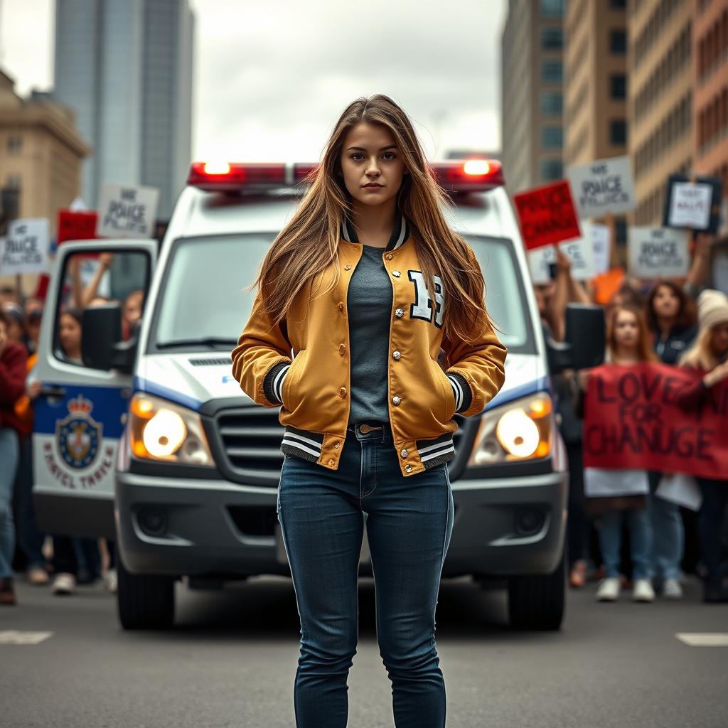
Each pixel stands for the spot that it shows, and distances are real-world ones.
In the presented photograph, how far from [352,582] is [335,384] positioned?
1.70 feet

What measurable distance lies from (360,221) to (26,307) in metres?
10.4

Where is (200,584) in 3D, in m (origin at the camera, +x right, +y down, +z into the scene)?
(-0.92, 1.24, 8.63)

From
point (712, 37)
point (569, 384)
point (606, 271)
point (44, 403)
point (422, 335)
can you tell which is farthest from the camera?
point (712, 37)

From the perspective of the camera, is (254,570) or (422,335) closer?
(422,335)

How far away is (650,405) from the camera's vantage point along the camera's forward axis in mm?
10453

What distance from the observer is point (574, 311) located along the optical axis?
765 cm

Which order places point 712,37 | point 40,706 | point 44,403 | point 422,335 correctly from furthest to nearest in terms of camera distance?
point 712,37 > point 44,403 > point 40,706 > point 422,335

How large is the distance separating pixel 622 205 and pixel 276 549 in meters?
9.30

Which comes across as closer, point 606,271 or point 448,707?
point 448,707

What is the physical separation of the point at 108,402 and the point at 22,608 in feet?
4.55

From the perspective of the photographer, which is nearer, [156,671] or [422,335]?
[422,335]

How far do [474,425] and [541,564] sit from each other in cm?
79

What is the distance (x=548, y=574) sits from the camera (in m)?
7.91

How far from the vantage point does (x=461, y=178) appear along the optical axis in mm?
8227

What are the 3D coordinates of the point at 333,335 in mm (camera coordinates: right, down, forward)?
(-77, -71, 3795)

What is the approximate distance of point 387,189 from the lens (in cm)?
392

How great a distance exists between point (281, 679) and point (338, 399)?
10.4 feet

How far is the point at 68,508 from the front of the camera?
896 centimetres

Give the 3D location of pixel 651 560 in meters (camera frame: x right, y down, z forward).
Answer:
(2.00, 1.37, 10.66)

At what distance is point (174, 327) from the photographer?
26.3ft

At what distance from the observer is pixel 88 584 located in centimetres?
1083

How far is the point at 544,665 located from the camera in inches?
277
